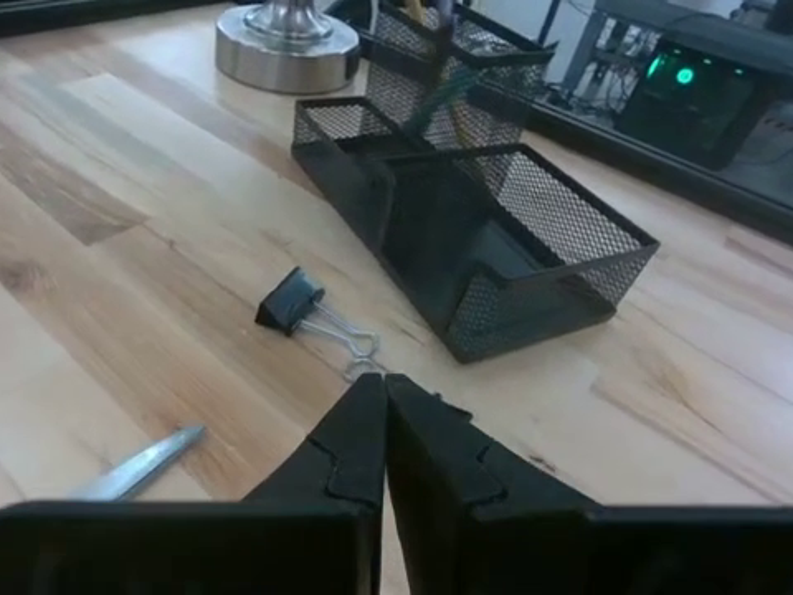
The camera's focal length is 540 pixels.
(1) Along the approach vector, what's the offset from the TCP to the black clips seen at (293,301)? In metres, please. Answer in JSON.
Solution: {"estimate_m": 0.143}
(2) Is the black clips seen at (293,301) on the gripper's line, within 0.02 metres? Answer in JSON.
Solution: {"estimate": false}
